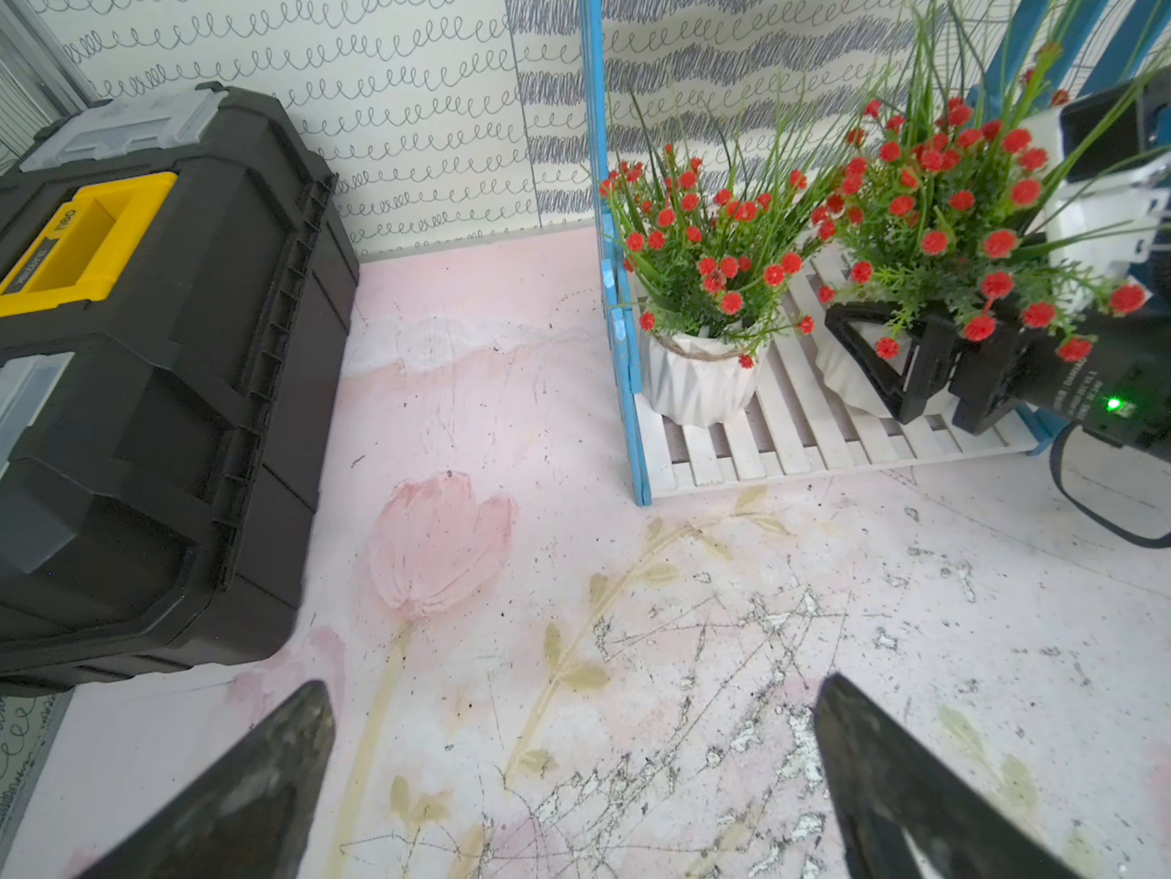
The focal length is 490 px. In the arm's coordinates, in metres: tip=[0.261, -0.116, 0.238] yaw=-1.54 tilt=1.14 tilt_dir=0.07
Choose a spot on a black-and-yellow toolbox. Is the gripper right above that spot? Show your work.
Black-and-yellow toolbox: at (118, 327)
Where the gripper would land: (611, 793)
Gap right in the image ~ -0.235 m
Gap up in the image ~ 0.173 m
Image right, in the arm's axes = (cos(yaw), sin(yaw)) = (cos(-1.54), sin(-1.54)) = (0.031, -1.000)
Image up, in the arm's axes = (-sin(yaw), cos(yaw)) = (1.000, 0.031)
Move = gap right * image right + gap up * image up = -0.235 * (0.031, -1.000) + 0.173 * (1.000, 0.031) = (0.166, 0.240) m
Goal = tip + move = (0.261, -0.116) + (0.166, 0.240) = (0.427, 0.124) m
Length of the move = sqrt(0.166**2 + 0.240**2) = 0.292 m
Lined up (within 0.02 m)? 0.292 >= 0.02, so no
